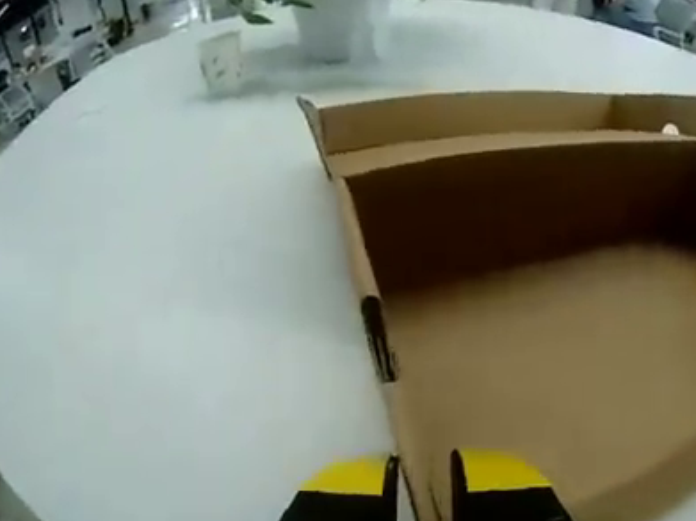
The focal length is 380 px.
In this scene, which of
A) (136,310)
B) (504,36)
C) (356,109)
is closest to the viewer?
(136,310)

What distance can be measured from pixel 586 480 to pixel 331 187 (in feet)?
0.853

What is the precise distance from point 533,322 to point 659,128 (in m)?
0.249

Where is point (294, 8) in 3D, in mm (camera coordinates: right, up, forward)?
(-91, 358, 448)

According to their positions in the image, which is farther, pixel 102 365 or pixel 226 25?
pixel 226 25

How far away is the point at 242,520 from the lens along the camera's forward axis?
0.483 feet

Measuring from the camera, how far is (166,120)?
47.2cm

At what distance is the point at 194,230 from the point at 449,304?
0.209m

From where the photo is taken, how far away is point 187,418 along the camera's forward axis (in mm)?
187

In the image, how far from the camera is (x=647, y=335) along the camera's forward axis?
6.28 inches

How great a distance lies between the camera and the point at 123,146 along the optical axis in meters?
0.450

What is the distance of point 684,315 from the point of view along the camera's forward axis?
161 mm

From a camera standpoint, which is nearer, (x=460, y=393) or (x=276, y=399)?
(x=460, y=393)

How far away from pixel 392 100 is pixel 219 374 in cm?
24.4

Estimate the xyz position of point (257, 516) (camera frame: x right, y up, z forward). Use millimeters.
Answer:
(-49, -120, 148)

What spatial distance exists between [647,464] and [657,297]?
0.358ft

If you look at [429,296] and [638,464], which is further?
[429,296]

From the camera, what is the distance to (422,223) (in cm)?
18.6

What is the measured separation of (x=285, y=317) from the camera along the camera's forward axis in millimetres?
221

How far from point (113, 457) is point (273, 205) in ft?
0.709

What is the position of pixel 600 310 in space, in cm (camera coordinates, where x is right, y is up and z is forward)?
(14.2, -2.6, 17.8)

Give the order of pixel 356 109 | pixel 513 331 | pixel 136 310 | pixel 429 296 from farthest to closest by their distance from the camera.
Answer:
1. pixel 356 109
2. pixel 136 310
3. pixel 429 296
4. pixel 513 331

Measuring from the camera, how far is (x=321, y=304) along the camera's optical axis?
0.734ft
